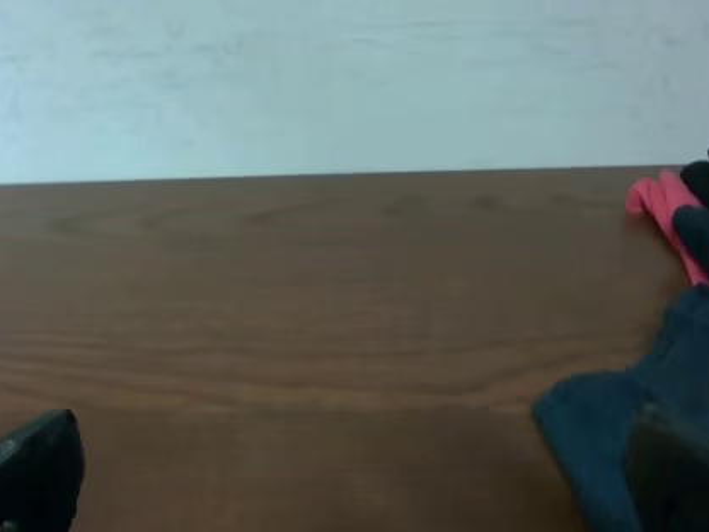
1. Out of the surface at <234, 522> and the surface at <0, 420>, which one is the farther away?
surface at <0, 420>
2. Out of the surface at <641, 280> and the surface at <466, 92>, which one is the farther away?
surface at <466, 92>
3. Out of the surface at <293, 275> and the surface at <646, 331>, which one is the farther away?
surface at <293, 275>
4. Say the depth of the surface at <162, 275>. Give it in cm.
46.2
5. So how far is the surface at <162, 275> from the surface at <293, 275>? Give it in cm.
11.2
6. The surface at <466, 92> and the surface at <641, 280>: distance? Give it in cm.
24.6
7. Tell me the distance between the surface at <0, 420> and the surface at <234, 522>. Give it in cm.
17.2
